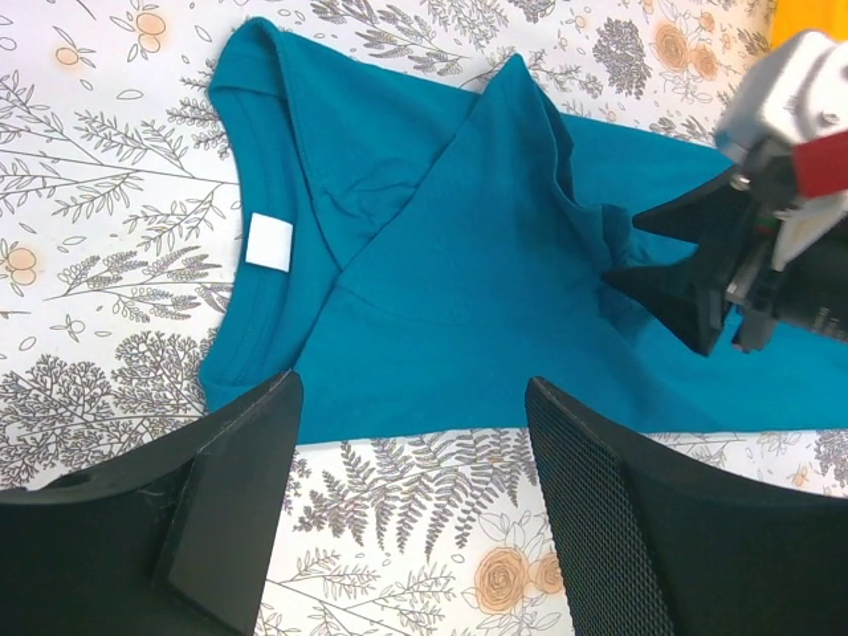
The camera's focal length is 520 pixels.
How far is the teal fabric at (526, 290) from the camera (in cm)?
32.5
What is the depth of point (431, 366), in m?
0.302
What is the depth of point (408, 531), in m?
0.297
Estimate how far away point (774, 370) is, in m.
0.443
